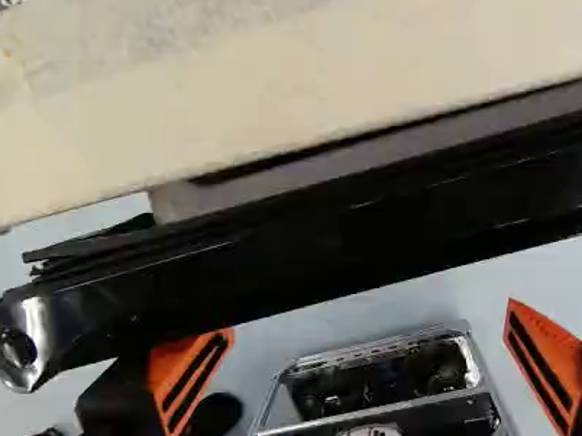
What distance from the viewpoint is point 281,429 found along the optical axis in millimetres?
718

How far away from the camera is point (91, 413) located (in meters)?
0.116

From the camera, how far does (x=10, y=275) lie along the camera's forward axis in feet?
3.924

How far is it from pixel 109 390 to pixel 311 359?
0.920 metres

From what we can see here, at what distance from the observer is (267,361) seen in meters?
1.051

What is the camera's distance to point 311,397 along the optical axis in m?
0.927

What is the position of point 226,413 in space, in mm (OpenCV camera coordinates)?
(-187, 589, 1073)

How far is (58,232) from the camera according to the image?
3.582 ft

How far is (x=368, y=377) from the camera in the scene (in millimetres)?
901

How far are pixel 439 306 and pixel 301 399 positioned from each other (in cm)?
45.9

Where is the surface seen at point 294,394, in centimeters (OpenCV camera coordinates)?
(1.3, 49.1, 95.6)

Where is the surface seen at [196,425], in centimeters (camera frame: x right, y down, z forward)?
(-26.6, 60.0, 104.7)

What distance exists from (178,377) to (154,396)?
0.015 m

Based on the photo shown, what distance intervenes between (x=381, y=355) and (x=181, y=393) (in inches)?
34.22

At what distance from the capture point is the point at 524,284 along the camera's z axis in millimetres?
829

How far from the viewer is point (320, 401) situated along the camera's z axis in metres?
0.905
